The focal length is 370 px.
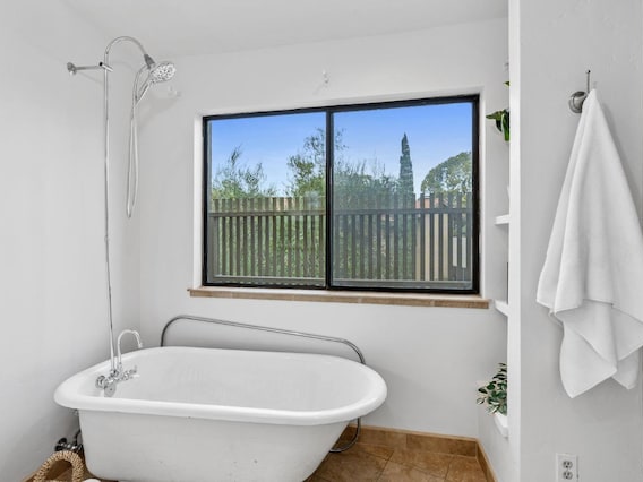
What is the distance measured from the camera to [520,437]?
144cm

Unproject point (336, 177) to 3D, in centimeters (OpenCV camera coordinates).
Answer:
(10, -43, 249)

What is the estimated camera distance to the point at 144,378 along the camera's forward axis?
2.21 m

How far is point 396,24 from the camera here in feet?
7.06

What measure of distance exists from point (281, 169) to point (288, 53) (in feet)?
2.40

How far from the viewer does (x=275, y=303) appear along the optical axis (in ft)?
7.89

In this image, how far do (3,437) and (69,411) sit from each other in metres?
0.38

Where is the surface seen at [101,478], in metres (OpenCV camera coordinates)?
(-1.04, 1.12, 1.76)

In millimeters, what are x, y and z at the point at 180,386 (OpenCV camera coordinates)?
(-851, 878, 2260)

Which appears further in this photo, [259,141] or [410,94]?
[259,141]

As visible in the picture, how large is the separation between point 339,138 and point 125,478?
7.19ft

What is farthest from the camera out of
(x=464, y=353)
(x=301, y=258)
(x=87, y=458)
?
(x=301, y=258)

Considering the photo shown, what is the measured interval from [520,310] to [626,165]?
64 centimetres

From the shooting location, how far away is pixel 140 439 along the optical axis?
1.65 meters

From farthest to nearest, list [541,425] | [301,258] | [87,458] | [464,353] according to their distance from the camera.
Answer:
[301,258]
[464,353]
[87,458]
[541,425]

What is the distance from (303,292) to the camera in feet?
7.98

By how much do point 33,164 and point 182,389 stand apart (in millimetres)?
1457

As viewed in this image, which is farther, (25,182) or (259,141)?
(259,141)

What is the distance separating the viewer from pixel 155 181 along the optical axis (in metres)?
2.60

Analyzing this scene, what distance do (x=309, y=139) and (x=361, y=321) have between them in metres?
1.26

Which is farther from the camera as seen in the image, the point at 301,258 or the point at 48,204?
the point at 301,258

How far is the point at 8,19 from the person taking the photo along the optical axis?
5.56 ft

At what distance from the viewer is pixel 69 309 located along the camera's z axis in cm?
203
